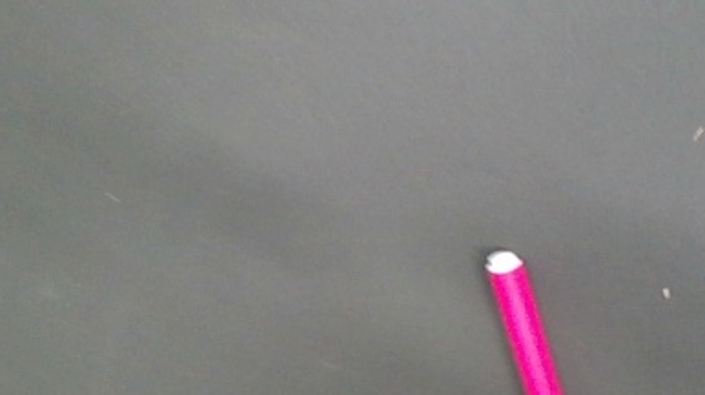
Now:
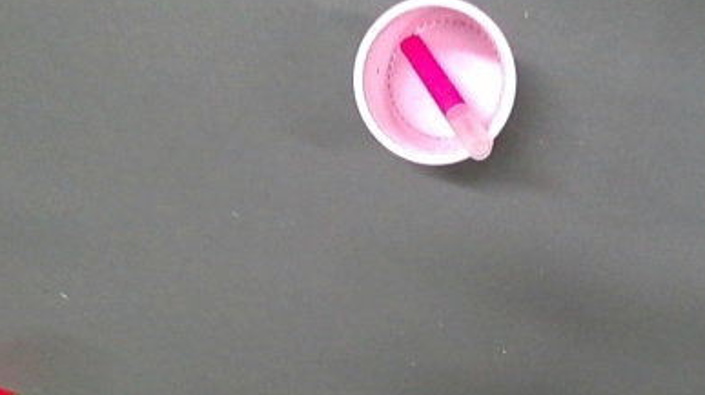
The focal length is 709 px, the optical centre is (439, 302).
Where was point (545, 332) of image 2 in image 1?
[167, 168]
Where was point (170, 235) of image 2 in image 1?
out of view
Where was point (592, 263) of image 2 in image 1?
[239, 66]
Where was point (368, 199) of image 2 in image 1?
out of view
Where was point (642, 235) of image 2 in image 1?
[316, 33]
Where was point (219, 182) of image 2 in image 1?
out of view
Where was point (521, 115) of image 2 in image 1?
out of view
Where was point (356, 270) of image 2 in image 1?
out of view
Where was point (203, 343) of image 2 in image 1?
out of view
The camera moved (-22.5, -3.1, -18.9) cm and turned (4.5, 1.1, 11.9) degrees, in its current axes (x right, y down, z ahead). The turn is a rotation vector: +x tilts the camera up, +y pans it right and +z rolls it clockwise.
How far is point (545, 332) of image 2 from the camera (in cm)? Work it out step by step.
Same point in image 1: (167, 168)
Lens distortion: small
With the camera's turn undone = (167, 168) rotated by (-4.5, -1.1, -11.9) degrees = (138, 284)
Shift in x = 138 - 545 = -407 px
Pixels from centre = 138 - 439 = -301 px
Depth = (focal length × move right - pixels from centre × move ahead) / shift = (709 × (-22.5) - (-301) × (-18.9)) / (-407) = (-15952.5 - 5688.9) / (-407) = -21641.4 / (-407) = 53.2 cm
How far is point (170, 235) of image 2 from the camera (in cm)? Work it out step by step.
Same point in image 1: out of view, so can't triangulate
Estimated depth ≈ 52.8 cm
